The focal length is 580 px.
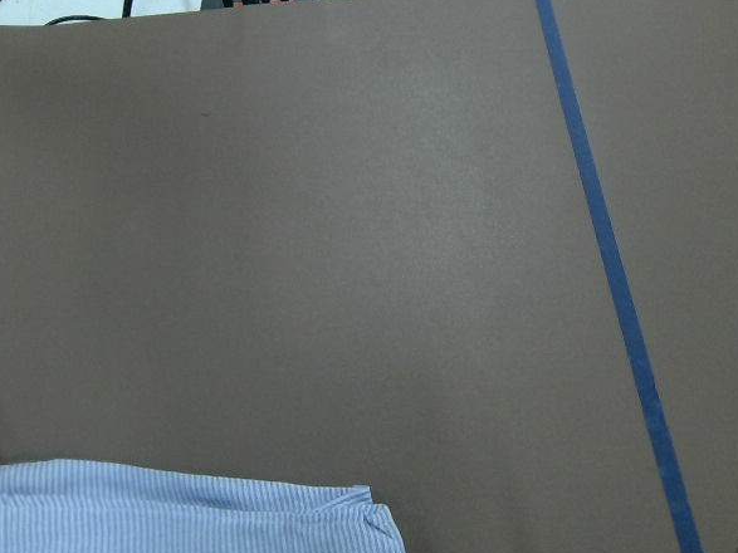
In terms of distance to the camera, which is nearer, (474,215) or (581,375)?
(581,375)

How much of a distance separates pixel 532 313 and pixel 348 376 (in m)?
0.100

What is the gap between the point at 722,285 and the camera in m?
0.304

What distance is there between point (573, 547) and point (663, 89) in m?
0.264

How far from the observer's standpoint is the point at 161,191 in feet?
1.070

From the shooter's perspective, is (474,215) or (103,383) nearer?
(103,383)

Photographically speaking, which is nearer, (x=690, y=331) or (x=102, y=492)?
(x=102, y=492)

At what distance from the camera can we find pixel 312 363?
0.292 meters

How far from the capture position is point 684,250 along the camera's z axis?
0.311 metres

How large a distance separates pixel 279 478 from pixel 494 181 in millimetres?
194

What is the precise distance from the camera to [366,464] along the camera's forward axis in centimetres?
27.5

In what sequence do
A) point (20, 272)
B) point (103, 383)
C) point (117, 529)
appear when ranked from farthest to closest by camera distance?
point (20, 272)
point (103, 383)
point (117, 529)

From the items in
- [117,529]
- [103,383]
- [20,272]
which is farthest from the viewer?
[20,272]

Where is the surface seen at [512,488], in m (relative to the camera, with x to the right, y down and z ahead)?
(0.067, 0.099, 0.271)

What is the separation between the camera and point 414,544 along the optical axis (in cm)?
26.3

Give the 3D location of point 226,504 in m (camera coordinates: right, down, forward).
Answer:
(-0.066, 0.105, 0.269)

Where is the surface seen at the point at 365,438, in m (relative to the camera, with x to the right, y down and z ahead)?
(-0.002, 0.078, 0.279)

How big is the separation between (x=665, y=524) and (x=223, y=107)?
31.9cm

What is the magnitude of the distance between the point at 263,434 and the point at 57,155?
0.201 metres

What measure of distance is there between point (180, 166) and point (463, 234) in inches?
6.47

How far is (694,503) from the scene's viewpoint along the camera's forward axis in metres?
0.267

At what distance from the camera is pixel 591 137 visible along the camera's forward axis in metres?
0.336

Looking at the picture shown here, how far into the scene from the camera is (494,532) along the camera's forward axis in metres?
0.264
